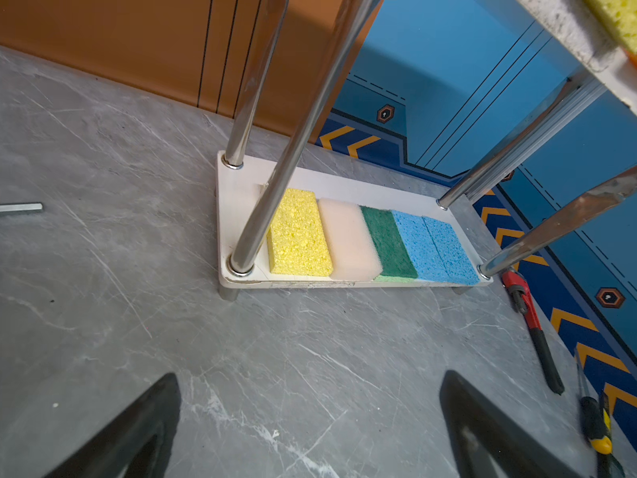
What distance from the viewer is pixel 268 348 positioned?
31.4 cm

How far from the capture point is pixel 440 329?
461 millimetres

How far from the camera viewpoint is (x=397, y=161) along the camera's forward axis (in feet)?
2.53

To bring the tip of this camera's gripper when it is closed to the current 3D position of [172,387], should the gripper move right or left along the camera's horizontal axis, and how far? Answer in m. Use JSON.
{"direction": "left", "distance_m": 0.045}

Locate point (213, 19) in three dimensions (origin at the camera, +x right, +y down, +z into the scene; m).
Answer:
(-0.178, -0.348, 0.443)

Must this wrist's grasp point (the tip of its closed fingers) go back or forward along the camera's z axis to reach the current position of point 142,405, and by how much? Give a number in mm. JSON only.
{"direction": "back", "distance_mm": 21}

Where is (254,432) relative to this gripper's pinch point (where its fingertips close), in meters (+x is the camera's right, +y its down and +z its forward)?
(-0.061, 0.129, 0.168)

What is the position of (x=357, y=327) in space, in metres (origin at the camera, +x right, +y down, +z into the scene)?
(0.055, 0.118, 0.386)

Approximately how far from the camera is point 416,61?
56.9 centimetres

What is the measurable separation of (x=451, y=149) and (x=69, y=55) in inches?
34.42

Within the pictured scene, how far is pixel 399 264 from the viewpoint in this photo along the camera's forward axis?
37.7 cm

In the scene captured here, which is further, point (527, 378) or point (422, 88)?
point (422, 88)

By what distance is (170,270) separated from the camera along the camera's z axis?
0.31 meters

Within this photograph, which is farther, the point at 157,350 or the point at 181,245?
the point at 181,245

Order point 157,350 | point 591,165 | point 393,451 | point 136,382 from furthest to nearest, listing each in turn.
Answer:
point 591,165 > point 393,451 > point 157,350 > point 136,382

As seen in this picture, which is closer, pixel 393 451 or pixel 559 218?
pixel 393 451

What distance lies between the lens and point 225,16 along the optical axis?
1.453 ft

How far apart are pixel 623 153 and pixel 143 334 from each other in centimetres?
100.0

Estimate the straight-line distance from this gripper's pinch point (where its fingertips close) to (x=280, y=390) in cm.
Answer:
23.0

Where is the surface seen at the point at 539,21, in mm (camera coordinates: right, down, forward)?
(115, -106, 141)

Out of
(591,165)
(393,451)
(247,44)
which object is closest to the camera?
(393,451)

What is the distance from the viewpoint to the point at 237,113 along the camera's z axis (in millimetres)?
317

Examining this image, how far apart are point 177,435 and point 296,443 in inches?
4.50

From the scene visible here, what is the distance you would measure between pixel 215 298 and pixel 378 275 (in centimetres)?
20.2

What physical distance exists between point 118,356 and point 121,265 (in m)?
0.09

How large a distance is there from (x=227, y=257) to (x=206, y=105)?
0.41 m

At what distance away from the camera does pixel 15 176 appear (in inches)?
11.47
